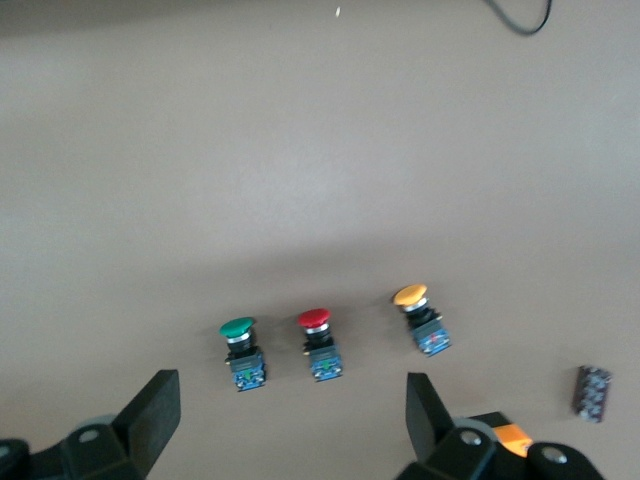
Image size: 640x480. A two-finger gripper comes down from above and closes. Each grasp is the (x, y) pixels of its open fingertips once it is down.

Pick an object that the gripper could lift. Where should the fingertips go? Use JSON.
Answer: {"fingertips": [[399, 329], [442, 305]]}

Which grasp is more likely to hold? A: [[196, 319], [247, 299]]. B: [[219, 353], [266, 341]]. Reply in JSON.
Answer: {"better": "B", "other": "misses"}

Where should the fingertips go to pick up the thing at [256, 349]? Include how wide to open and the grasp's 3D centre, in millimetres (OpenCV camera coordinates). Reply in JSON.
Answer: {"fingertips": [[219, 357], [269, 345]], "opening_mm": 61, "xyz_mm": [-94, 132, 462]}

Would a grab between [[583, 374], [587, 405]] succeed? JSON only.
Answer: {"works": false, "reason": "too_narrow"}

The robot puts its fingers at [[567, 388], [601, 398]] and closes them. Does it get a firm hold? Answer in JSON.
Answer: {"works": true}

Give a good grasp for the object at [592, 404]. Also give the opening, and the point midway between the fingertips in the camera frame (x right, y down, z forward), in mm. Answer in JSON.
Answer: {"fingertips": [[572, 419], [600, 360]], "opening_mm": 83, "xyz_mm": [337, 190, 489]}

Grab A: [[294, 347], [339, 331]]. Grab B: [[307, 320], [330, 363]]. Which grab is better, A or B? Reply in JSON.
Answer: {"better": "A", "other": "too_narrow"}

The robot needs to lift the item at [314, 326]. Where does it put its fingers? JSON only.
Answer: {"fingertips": [[294, 348], [343, 336]]}

